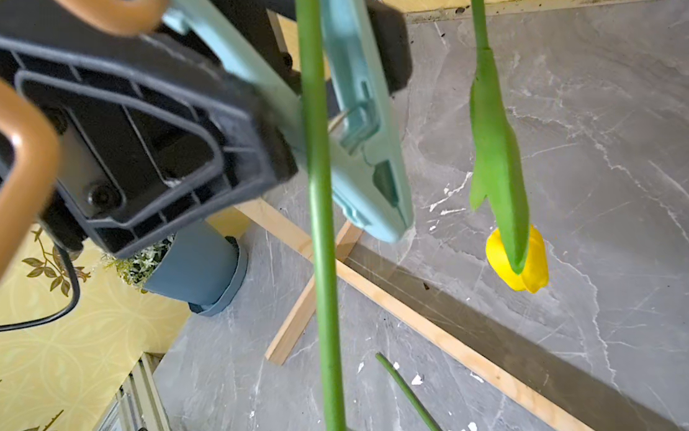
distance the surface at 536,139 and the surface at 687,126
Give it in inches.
About 4.8 in.
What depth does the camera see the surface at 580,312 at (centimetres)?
About 33.9 cm.
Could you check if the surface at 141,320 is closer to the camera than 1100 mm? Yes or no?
Yes.
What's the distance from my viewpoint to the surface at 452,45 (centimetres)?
About 61.6 cm.
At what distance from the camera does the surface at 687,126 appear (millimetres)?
About 363 mm.
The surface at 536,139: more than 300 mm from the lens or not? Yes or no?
Yes.
